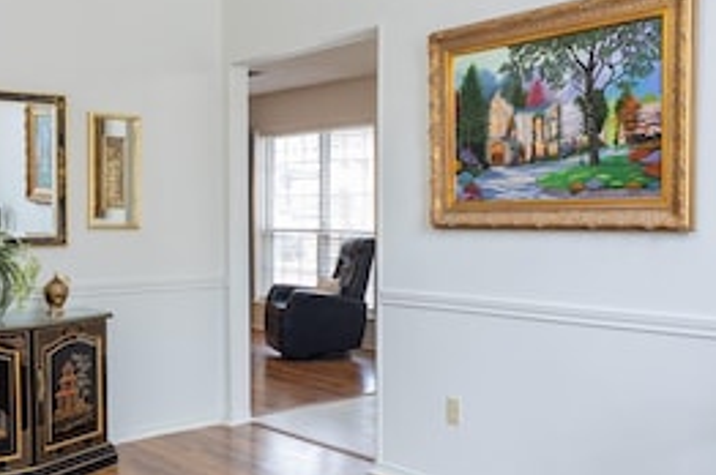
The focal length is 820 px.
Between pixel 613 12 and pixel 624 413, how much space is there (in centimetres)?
147

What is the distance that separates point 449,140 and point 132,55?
2.03 m

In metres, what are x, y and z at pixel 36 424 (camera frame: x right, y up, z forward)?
(-1.48, -0.86, 3.76)

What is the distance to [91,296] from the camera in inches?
176

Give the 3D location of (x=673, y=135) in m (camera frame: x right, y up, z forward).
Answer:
(1.08, 0.35, 2.86)

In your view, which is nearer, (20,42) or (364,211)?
(20,42)

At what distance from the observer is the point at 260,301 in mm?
8746

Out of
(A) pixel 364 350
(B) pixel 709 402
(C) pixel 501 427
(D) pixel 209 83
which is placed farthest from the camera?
(A) pixel 364 350

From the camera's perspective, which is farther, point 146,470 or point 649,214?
point 146,470

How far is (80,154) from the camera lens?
4.41 m

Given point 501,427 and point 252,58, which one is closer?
point 501,427

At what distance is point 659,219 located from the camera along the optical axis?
9.55 ft

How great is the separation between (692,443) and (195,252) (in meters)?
3.00

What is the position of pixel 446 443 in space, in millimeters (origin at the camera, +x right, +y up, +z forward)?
(395, -929, 3727)

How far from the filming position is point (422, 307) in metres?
3.82

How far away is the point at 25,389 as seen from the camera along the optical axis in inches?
147

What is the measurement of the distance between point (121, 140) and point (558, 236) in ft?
8.34

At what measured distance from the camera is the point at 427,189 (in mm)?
3769

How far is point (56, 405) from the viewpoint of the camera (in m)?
3.86

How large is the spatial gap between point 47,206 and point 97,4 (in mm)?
1146

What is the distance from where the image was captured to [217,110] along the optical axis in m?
4.96

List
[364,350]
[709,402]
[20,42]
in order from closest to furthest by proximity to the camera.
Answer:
[709,402], [20,42], [364,350]

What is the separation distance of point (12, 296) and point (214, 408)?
61.4 inches
